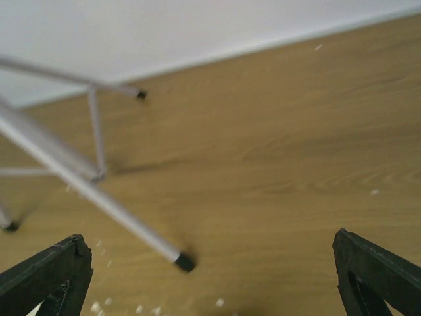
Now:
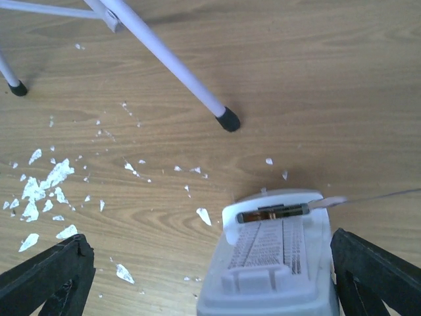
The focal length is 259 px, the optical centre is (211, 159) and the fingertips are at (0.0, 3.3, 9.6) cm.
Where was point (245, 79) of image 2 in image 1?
[199, 222]
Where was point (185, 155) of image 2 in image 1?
[147, 295]
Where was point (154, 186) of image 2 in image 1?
out of view
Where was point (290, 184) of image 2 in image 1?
out of view
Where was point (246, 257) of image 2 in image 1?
out of view
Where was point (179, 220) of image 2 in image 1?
out of view
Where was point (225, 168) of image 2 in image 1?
[181, 309]
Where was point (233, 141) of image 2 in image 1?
[189, 281]
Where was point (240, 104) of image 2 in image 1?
[195, 245]
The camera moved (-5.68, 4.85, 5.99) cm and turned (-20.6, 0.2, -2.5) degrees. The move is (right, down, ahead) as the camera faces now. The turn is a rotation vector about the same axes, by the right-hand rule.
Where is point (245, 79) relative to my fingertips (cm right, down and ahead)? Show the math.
Match in image 1: (199, 222)
Lens distortion: small
Corrected for the turn = (199, 222) rotated by (20.6, -0.2, 2.5) degrees = (198, 127)
Parallax in y = 127 - 79 = 48 px
Pixels from centre = 127 - 159 = -32 px
Depth = (focal length × move down - pixels from centre × move ahead) / parallax = (259 × 4.85 - (-32) × 5.99) / 48 = (1256.15 - (-191.68)) / 48 = 1447.83 / 48 = 30.2 cm
Right of the camera = (x - centre x) × depth / focal length = (245 - 211) × 30.2 / 259 = 4.0 cm
Down from the camera = (y - centre y) × depth / focal length = (79 - 159) × 30.2 / 259 = -9.3 cm
Offset = (right, down, depth) - fingertips = (4.0, -9.3, 30.2) - (0.0, 3.3, 9.6) = (4.0, -12.6, 20.6) cm
Between the fingers? no
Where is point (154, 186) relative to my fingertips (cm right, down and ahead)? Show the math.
Match in image 1: out of view, so can't triangulate
Depth by eye ≈ 30.5 cm
Right of the camera = (x - centre x) × depth / focal length = (154 - 211) × 30.5 / 259 = -6.7 cm
Down from the camera = (y - centre y) × depth / focal length = (186 - 159) × 30.5 / 259 = 3.2 cm
Offset = (right, down, depth) - fingertips = (-6.7, 3.2, 30.5) - (0.0, 3.3, 9.6) = (-6.7, -0.1, 20.9) cm
Between the fingers? no
